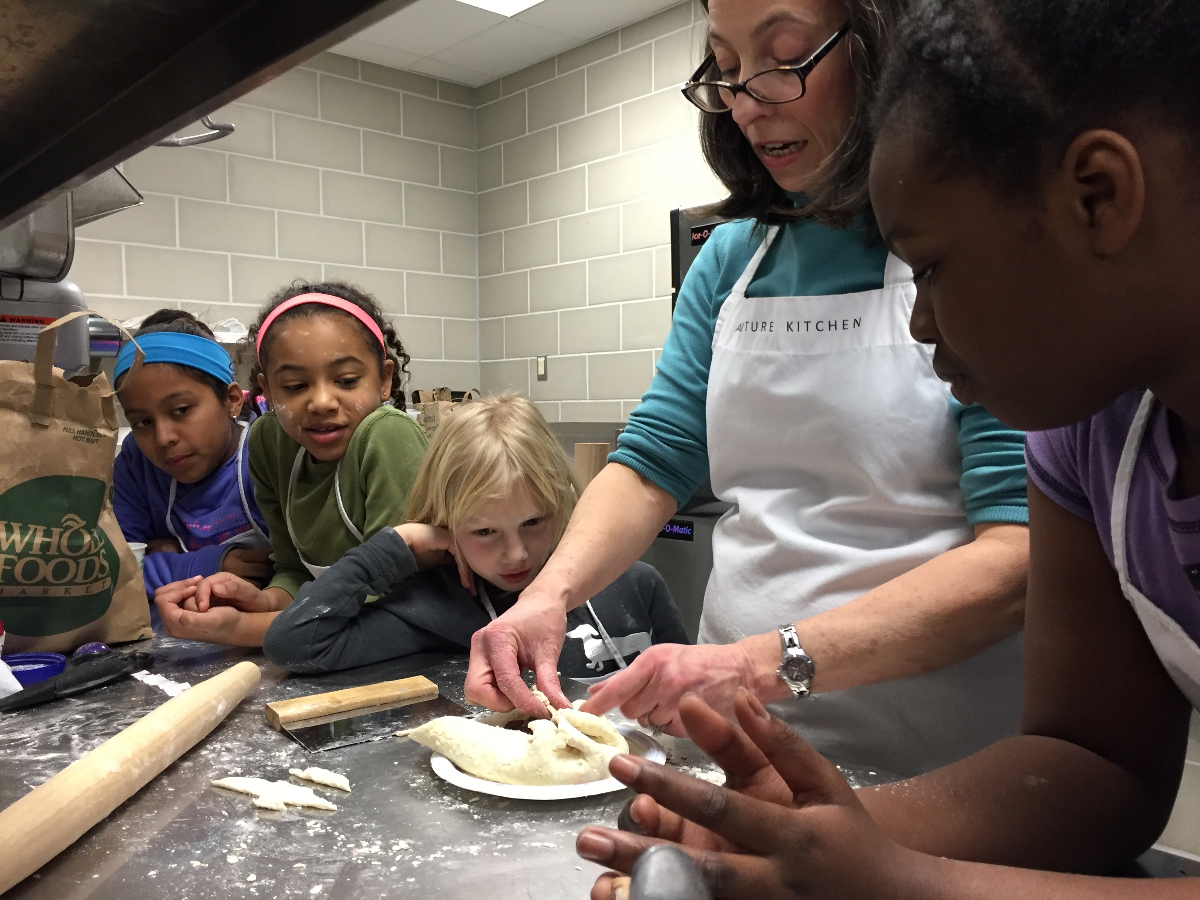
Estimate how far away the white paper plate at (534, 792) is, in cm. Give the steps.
Edges: (439, 777), (665, 751)
Actual size ~ 19.9 cm
Size in pixels = sqrt((665 - 439)**2 + (777 - 751)**2) = 227 px
Focal length ~ 910 px
Depth = focal length * actual size / size in pixels = 910 * 19.9 / 227 = 79.8 cm
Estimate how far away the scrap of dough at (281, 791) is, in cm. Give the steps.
Edges: (217, 786), (326, 800)
Actual size ~ 9.7 cm
Size in pixels = sqrt((326 - 217)**2 + (800 - 786)**2) = 110 px
Depth = focal length * actual size / size in pixels = 910 * 9.7 / 110 = 80.2 cm
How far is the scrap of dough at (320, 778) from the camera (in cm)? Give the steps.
Edges: (289, 770), (351, 786)
Actual size ~ 5.9 cm
Size in pixels = sqrt((351 - 289)**2 + (786 - 770)**2) = 64 px
Depth = focal length * actual size / size in pixels = 910 * 5.9 / 64 = 83.9 cm
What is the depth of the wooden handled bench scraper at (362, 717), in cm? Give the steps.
Edges: (289, 737), (453, 701)
Actual size ~ 18.9 cm
Size in pixels = sqrt((453 - 289)**2 + (737 - 701)**2) = 168 px
Depth = focal length * actual size / size in pixels = 910 * 18.9 / 168 = 102.4 cm
